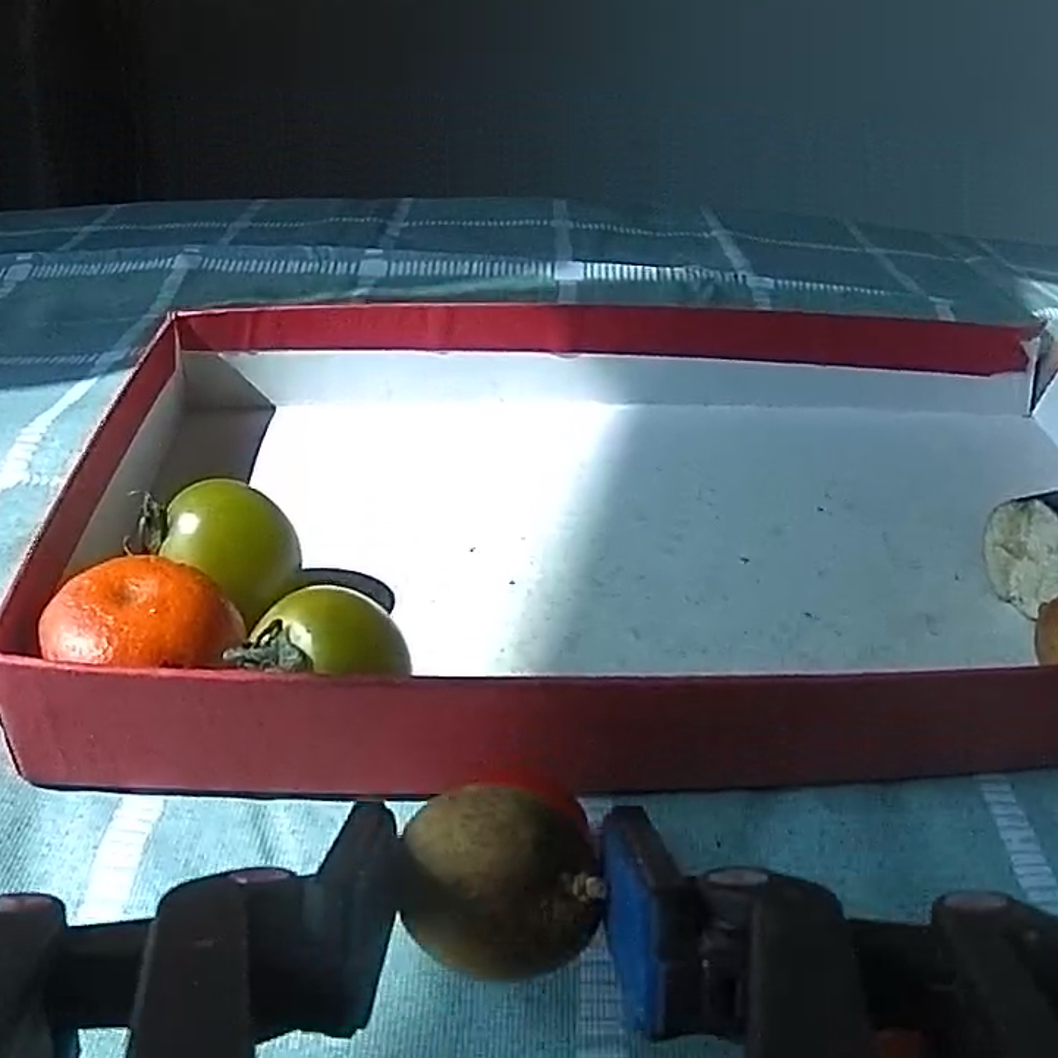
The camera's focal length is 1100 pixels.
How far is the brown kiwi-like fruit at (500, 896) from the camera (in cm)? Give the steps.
Actual span ≈ 2.7 cm
Edges: (499, 981), (503, 787)
Span in pixels = √((503 - 499)² + (981 - 787)²) = 194 px
Distance from the camera = focal length × actual span / span in pixels = 1100 × 2.7 / 194 = 15.3 cm
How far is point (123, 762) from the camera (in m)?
0.20
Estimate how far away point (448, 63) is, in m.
1.14
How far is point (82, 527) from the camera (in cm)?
25.4
